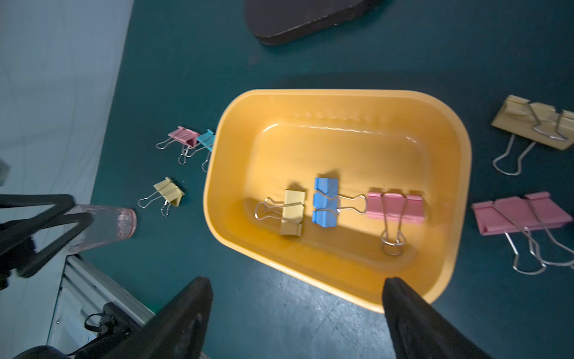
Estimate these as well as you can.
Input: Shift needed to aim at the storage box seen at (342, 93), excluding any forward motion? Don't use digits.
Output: Right by two inches and up by three inches.
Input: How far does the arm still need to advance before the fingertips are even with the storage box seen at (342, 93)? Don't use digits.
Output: Five inches.
